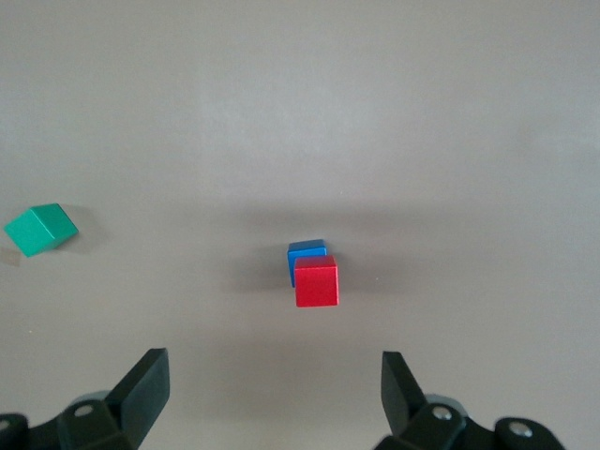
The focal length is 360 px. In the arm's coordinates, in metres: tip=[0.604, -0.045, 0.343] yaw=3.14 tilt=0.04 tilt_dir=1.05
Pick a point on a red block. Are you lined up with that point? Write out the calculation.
Red block: at (315, 272)
Spot straight below the gripper: (296, 233)
Gap right in the image ~ 0.023 m
Gap up in the image ~ -0.029 m
Image right, in the arm's axes = (cos(yaw), sin(yaw)) = (cos(3.14), sin(3.14)) = (-1.000, 0.002)
Image up, in the arm's axes = (-sin(yaw), cos(yaw)) = (-0.002, -1.000)
Move = gap right * image right + gap up * image up = 0.023 * (-1.000, 0.002) + (-0.029) * (-0.002, -1.000) = (-0.023, 0.029) m
Target = tip + move = (0.604, -0.045) + (-0.023, 0.029) = (0.581, -0.016) m
Length of the move = sqrt((-0.023)**2 + 0.029**2) = 0.037 m
Lined up (within 0.02 m)? 0.037 >= 0.02, so no
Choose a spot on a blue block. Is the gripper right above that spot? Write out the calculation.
Blue block: at (315, 247)
Spot straight below the gripper: (296, 233)
Gap right in the image ~ 0.025 m
Gap up in the image ~ -0.013 m
Image right, in the arm's axes = (cos(yaw), sin(yaw)) = (cos(3.14), sin(3.14)) = (-1.000, 0.002)
Image up, in the arm's axes = (-sin(yaw), cos(yaw)) = (-0.002, -1.000)
Move = gap right * image right + gap up * image up = 0.025 * (-1.000, 0.002) + (-0.013) * (-0.002, -1.000) = (-0.025, 0.013) m
Target = tip + move = (0.604, -0.045) + (-0.025, 0.013) = (0.579, -0.032) m
Length of the move = sqrt((-0.025)**2 + 0.013**2) = 0.028 m
Lined up (within 0.02 m)? 0.028 >= 0.02, so no
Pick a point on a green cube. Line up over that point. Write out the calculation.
Green cube: at (42, 227)
Spot straight below the gripper: (296, 233)
Gap right in the image ~ -0.323 m
Gap up in the image ~ 0.018 m
Image right, in the arm's axes = (cos(yaw), sin(yaw)) = (cos(3.14), sin(3.14)) = (-1.000, 0.002)
Image up, in the arm's axes = (-sin(yaw), cos(yaw)) = (-0.002, -1.000)
Move = gap right * image right + gap up * image up = -0.323 * (-1.000, 0.002) + 0.018 * (-0.002, -1.000) = (0.323, -0.019) m
Target = tip + move = (0.604, -0.045) + (0.323, -0.019) = (0.927, -0.064) m
Length of the move = sqrt(0.323**2 + (-0.019)**2) = 0.324 m
Lined up already (within 0.02 m)? 0.324 >= 0.02, so no
